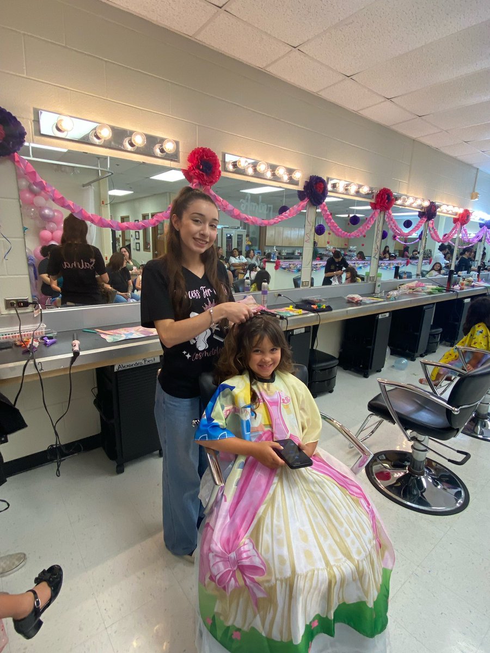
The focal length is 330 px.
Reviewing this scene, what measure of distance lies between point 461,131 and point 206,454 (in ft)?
16.0

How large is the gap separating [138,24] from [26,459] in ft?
9.22

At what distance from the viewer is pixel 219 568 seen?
964 millimetres

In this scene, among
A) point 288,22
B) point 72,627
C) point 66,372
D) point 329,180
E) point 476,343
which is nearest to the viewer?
point 72,627

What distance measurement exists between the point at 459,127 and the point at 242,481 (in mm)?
4706

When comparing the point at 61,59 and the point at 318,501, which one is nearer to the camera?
the point at 318,501

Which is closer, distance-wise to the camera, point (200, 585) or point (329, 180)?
point (200, 585)

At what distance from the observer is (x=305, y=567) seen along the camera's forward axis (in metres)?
0.93

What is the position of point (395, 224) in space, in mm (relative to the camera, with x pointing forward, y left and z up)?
(4410, -2014, 1366)

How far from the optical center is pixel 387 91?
3.01 metres

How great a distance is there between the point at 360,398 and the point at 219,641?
2.50 meters

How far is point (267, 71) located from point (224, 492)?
122 inches

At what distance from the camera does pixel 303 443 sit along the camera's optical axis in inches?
50.0

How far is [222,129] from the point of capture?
257 cm

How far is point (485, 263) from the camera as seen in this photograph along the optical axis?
24.7 ft

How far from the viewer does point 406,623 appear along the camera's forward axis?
129 centimetres

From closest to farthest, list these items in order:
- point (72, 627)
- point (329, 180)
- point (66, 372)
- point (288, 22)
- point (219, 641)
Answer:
point (219, 641)
point (72, 627)
point (66, 372)
point (288, 22)
point (329, 180)

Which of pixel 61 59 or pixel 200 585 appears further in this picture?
pixel 61 59

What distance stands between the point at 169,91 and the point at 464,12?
187 cm

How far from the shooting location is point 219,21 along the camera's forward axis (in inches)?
81.7

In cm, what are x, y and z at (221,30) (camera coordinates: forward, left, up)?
(216, 15, 194)

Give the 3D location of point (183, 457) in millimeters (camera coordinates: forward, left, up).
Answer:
(1316, 247, -525)

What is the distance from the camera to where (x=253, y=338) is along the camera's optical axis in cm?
125
